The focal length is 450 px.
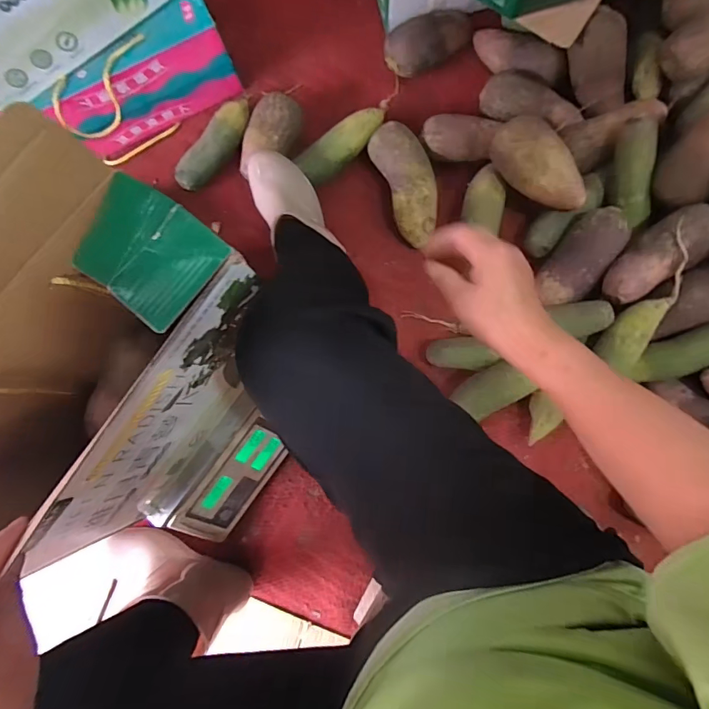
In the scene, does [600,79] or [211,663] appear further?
[600,79]

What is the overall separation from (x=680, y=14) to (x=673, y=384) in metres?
0.53

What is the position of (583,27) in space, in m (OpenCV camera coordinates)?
(0.319, -0.456, 0.622)

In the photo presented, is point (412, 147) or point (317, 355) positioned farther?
point (412, 147)

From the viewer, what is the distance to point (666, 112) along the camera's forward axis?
0.64m

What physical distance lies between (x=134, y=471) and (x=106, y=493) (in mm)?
33

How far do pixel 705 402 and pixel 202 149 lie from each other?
832 mm

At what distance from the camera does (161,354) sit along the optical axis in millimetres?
355

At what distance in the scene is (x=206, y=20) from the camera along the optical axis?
2.160 feet

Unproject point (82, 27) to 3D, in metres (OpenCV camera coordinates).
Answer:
(-0.379, -0.456, 0.622)

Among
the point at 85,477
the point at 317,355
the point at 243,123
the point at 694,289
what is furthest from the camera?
the point at 243,123

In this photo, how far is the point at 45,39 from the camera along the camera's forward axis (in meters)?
0.60

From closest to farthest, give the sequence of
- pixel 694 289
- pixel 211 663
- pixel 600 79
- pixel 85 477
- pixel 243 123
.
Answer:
pixel 85 477, pixel 211 663, pixel 694 289, pixel 600 79, pixel 243 123

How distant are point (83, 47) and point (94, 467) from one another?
2.020 ft

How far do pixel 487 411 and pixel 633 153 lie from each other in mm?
408

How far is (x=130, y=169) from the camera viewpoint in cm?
78.0

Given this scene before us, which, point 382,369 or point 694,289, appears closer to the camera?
point 382,369

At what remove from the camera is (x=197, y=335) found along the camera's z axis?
39.9cm

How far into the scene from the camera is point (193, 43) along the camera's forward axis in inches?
26.37

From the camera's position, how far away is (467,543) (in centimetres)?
36.0

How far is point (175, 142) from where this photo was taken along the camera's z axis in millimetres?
799

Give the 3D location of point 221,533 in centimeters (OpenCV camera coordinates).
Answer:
(-20.9, 28.1, 69.8)

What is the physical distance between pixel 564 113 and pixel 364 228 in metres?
0.35
